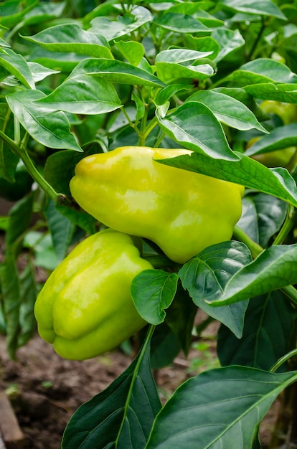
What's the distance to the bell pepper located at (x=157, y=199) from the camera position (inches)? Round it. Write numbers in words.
twenty-two inches
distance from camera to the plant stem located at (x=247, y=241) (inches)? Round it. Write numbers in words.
twenty-four inches
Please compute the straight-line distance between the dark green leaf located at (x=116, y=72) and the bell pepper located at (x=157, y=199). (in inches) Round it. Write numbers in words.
three inches
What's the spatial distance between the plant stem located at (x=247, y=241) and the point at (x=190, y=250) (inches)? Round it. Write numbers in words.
two inches
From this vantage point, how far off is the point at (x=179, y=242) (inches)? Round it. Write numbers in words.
twenty-two inches
